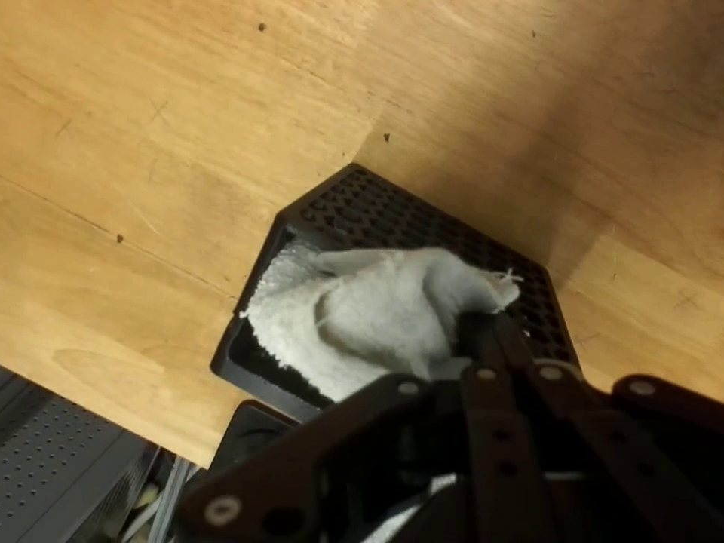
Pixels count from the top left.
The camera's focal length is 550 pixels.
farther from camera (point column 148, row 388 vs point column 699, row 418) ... Point column 148, row 388.
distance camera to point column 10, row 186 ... 15.2 inches.
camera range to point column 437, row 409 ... 4.8 inches.
